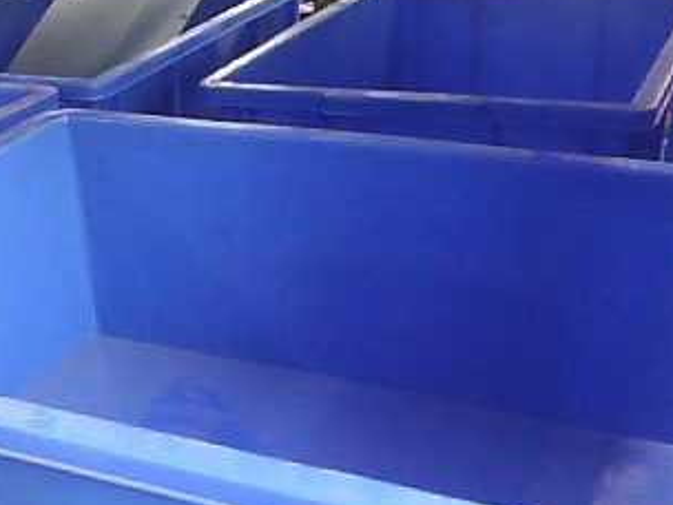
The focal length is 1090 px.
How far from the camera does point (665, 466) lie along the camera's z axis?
2.100 feet

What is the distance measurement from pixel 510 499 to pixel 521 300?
0.122 meters

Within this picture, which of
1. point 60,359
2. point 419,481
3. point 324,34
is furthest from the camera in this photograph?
point 324,34

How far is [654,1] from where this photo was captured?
109.2cm

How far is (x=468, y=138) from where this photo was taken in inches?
29.09

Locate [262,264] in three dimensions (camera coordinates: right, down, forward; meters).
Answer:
(-0.049, 0.008, 0.726)

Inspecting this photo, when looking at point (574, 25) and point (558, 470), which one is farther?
point (574, 25)

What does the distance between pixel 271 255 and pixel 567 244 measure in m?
0.192

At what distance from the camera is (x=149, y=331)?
0.787m

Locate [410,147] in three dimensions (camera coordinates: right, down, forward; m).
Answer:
(0.044, -0.062, 0.664)

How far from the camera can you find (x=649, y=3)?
3.585 feet

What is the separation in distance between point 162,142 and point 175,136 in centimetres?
1.1

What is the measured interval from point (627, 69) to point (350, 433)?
58.2cm

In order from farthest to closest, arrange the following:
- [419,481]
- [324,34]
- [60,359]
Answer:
[324,34], [60,359], [419,481]

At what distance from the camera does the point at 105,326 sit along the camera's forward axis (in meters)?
0.800

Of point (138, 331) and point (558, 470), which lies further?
point (138, 331)

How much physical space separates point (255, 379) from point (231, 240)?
0.097 m

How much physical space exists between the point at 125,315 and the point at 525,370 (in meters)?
0.292

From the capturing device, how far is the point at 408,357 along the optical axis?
0.709 m

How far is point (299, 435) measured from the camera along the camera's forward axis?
0.668m

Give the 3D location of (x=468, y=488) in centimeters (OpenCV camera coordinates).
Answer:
(7.4, 13.3, 61.9)

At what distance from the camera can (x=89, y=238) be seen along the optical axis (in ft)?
2.538

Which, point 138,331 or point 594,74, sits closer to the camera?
point 138,331
